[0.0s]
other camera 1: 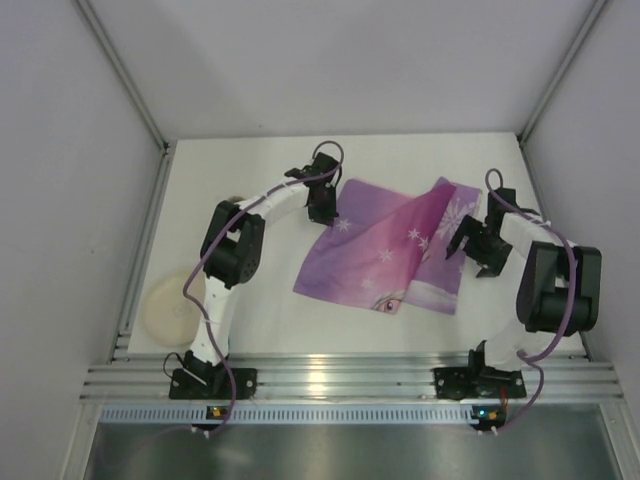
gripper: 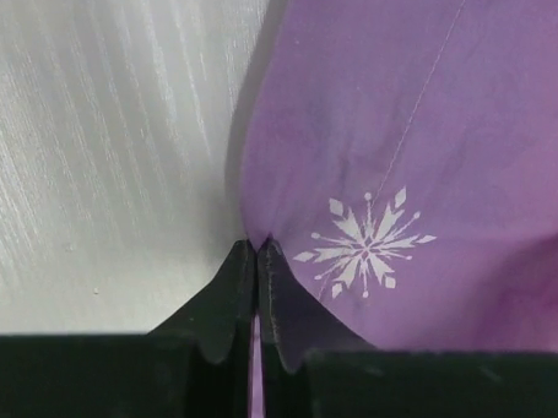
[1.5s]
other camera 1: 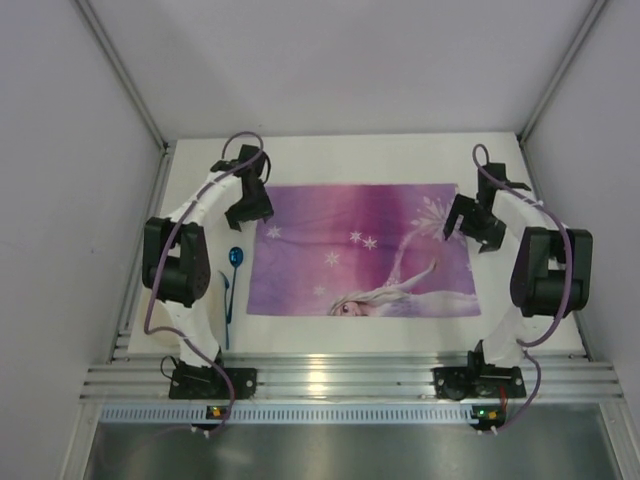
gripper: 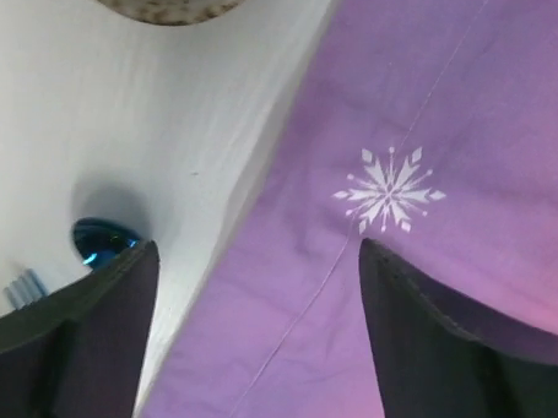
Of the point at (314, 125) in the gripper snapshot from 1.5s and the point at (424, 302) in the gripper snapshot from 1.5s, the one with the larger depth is the point at (314, 125) in the gripper snapshot from 1.5s.
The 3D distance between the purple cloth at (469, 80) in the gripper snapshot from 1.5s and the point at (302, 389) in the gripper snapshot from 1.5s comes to 0.183 m.
